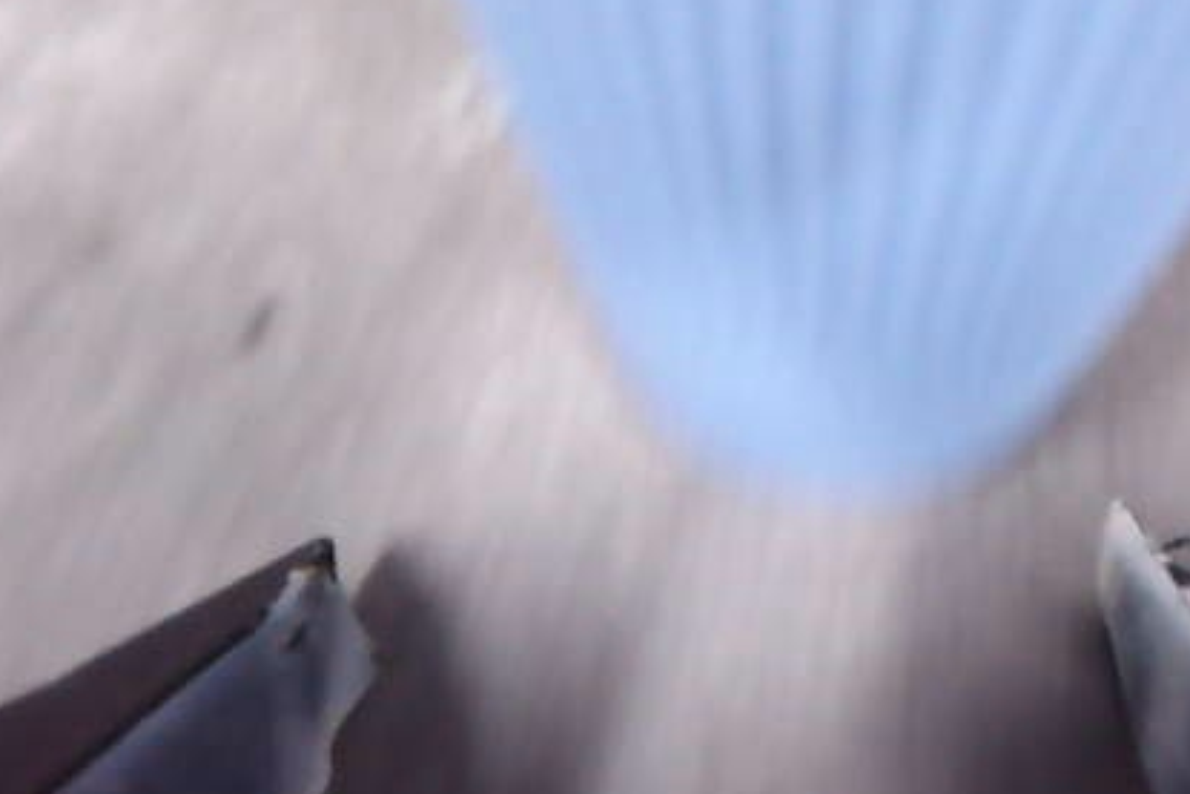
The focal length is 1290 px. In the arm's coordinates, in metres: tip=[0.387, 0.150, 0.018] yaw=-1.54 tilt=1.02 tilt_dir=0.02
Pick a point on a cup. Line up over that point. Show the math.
Cup: at (941, 15)
Going straight down, the gripper lands at: (735, 577)
Error right in the picture ≈ 0.008 m
Error up in the picture ≈ -0.006 m, after correcting for the viewing angle (in raw pixels, the point is above the landing spot)
Picture right, in the arm's axes = (cos(yaw), sin(yaw)) = (cos(-1.54), sin(-1.54)) = (0.031, -1.000)
Picture up, in the arm's axes = (-sin(yaw), cos(yaw)) = (1.000, 0.031)
Move = error right × picture right + error up × picture up = 0.008 × (0.031, -1.000) + (-0.006) × (1.000, 0.031) = (-0.006, -0.008) m
Goal = tip + move = (0.387, 0.150) + (-0.006, -0.008) = (0.381, 0.142) m
Length of the move = √((-0.006)² + (-0.008)²) = 0.010 m
Lined up already (within 0.02 m)? 0.010 < 0.02, so yes
